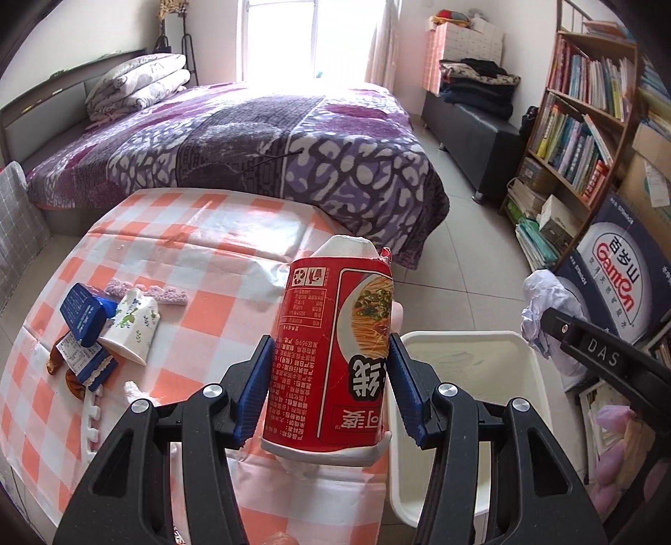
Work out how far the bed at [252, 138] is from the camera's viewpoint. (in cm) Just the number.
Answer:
44.9
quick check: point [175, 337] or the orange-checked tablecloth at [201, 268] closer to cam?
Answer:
point [175, 337]
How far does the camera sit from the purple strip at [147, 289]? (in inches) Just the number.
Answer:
11.4
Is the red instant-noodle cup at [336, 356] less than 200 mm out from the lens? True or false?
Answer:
True.
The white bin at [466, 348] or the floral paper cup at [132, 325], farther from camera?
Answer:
white bin
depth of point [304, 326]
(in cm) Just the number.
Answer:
10.0
